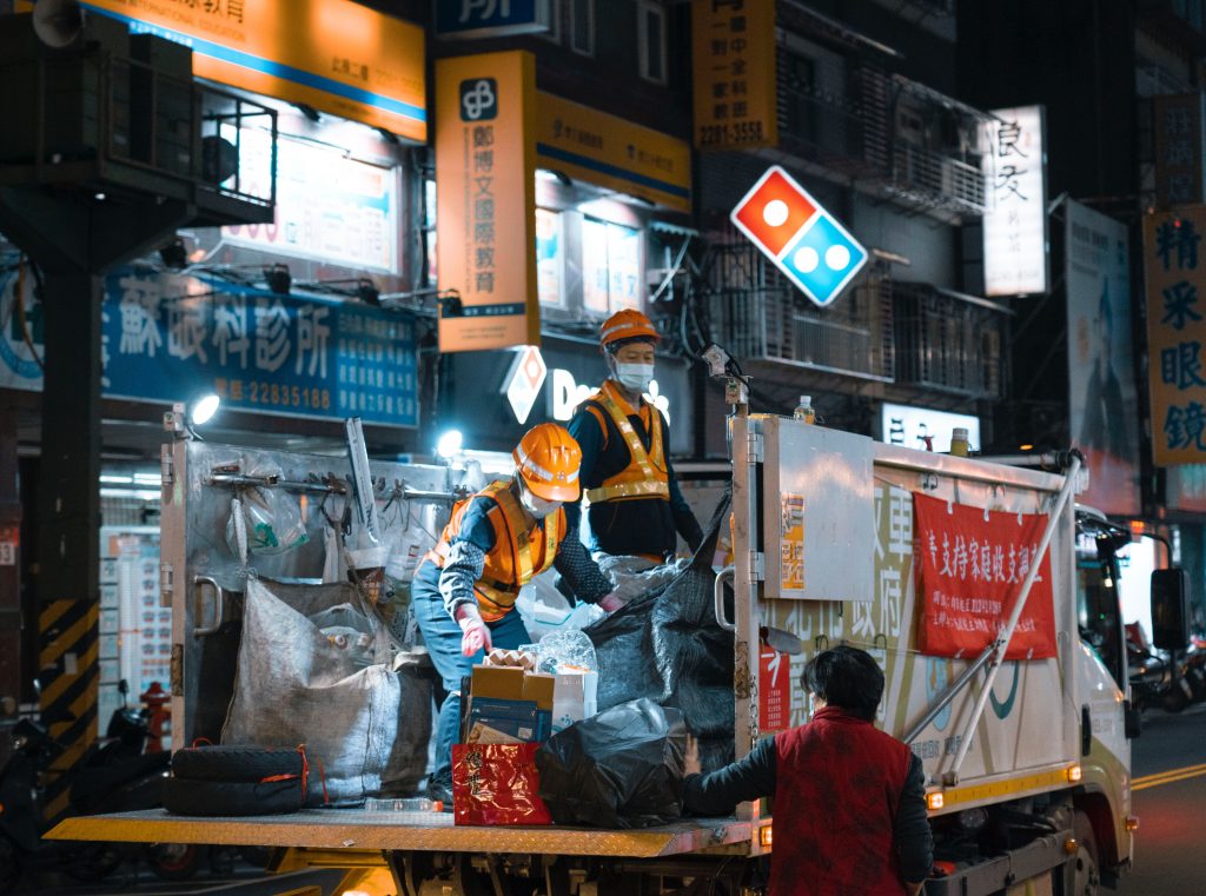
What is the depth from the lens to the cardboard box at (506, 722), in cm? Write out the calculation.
Edge pixels: (463, 718), (550, 722)
True span parallel to the image plane ~ 31.7 cm
Span in pixels = sqrt((550 - 463)**2 + (722 - 718)**2) = 87 px
Focal length ~ 1900 px
Distance = focal length * true span / span in pixels = 1900 * 31.7 / 87 = 692.3 cm
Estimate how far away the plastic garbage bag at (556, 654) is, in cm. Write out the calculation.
Edge pixels: (523, 653), (594, 648)
True span parallel to the image plane ~ 28.0 cm
Span in pixels = sqrt((594 - 523)**2 + (653 - 648)**2) = 71 px
Distance = focal length * true span / span in pixels = 1900 * 28.0 / 71 = 749.3 cm
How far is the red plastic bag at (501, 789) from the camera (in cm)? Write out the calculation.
Edge pixels: (452, 808), (547, 808)
True span parallel to the image plane ~ 34.3 cm
Span in pixels = 547 - 452 = 95 px
Distance = focal length * true span / span in pixels = 1900 * 34.3 / 95 = 686.0 cm
